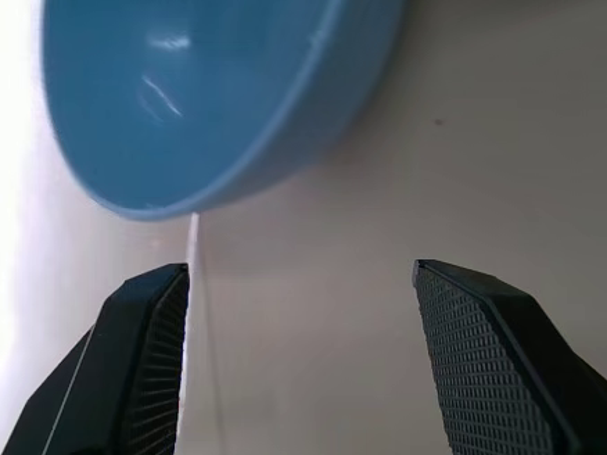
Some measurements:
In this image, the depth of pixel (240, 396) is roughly 22.8 cm.
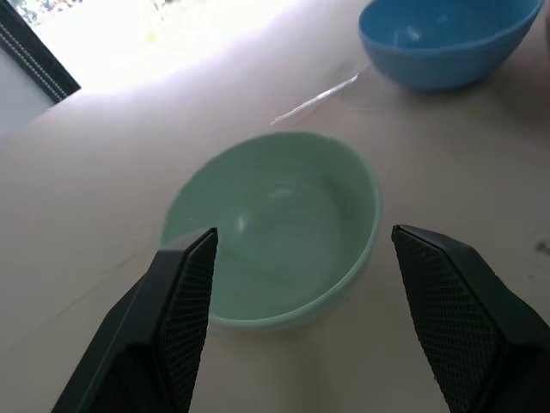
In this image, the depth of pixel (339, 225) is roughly 22.2 cm.
